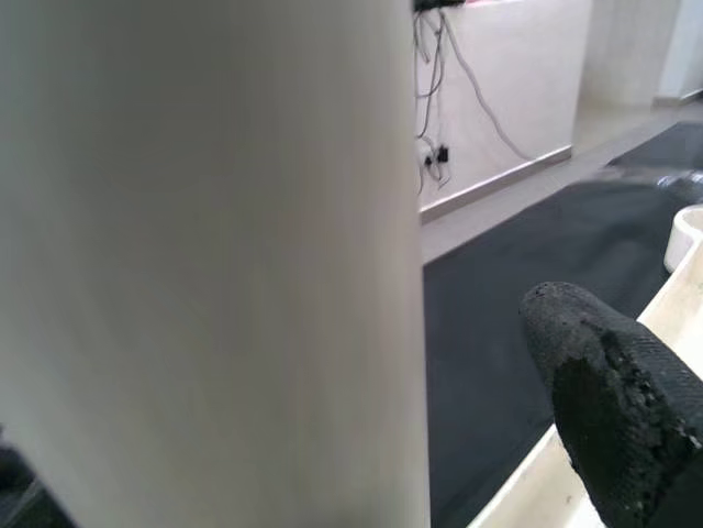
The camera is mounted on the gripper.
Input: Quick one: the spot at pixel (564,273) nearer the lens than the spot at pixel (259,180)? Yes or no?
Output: No.
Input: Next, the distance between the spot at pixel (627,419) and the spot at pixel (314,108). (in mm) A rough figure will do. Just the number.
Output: 59
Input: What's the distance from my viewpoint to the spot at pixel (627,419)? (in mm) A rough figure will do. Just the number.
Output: 62
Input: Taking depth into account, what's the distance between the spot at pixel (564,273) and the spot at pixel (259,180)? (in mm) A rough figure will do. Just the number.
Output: 305
